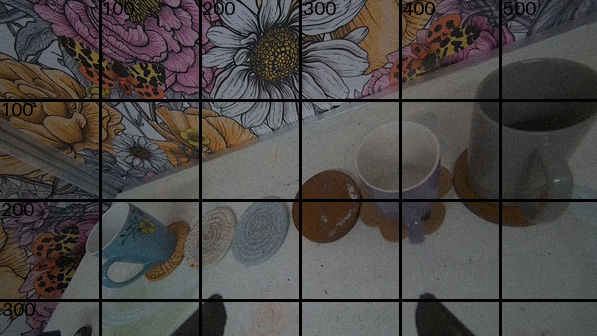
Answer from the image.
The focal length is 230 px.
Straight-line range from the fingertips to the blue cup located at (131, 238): 398 millimetres.
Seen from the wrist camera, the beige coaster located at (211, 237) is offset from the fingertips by 191 millimetres left.
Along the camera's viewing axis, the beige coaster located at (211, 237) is 414 millimetres out.
